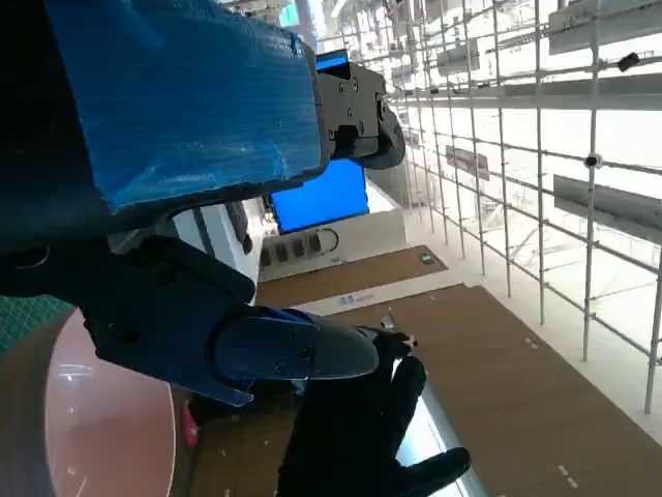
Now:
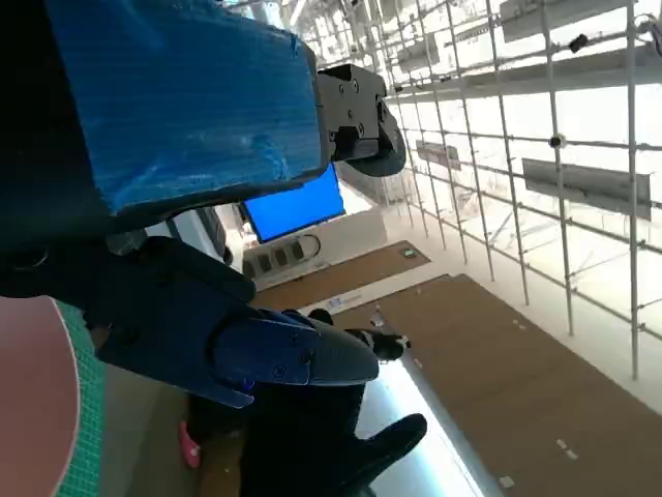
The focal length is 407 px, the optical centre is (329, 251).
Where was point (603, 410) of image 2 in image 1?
[610, 441]
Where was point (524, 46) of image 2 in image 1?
[570, 59]
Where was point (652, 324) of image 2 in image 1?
out of view
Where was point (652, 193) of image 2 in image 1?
out of view
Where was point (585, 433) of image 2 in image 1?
[589, 462]
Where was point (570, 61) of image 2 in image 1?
[617, 80]
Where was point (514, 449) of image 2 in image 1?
[513, 469]
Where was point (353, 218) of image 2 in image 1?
[373, 218]
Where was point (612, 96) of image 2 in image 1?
[658, 120]
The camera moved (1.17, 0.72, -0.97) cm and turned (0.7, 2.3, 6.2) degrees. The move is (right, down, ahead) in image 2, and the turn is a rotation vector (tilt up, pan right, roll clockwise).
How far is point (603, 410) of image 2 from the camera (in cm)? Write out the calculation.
In image 1: (610, 441)
Lens distortion: small
With the camera's turn undone = (610, 441) rotated by (-0.7, -2.3, -6.2) degrees = (606, 412)
Disparity in x = 606 - 603 = 3 px, too small to triangulate
Estimated depth ≈ 231.4 cm
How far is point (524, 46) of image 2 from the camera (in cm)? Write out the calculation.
In image 1: (570, 59)
Lens distortion: small
With the camera's turn undone = (570, 59) rotated by (-0.7, -2.3, -6.2) degrees = (526, 46)
Disparity in x = 526 - 524 = 2 px, too small to triangulate
Estimated depth ≈ 293.6 cm
